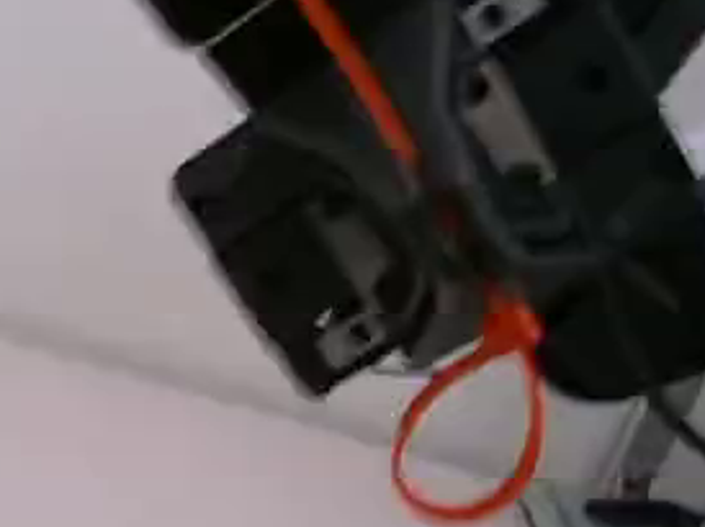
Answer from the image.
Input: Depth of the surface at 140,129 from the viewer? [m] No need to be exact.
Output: Around 0.93 m.
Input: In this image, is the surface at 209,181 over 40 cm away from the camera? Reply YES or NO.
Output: NO.
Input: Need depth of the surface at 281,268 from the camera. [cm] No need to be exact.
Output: Around 24 cm.
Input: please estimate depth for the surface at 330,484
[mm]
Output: Around 890 mm.
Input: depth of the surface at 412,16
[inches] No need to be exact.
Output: Around 9 in.
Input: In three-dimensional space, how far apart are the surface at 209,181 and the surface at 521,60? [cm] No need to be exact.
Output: Around 8 cm.
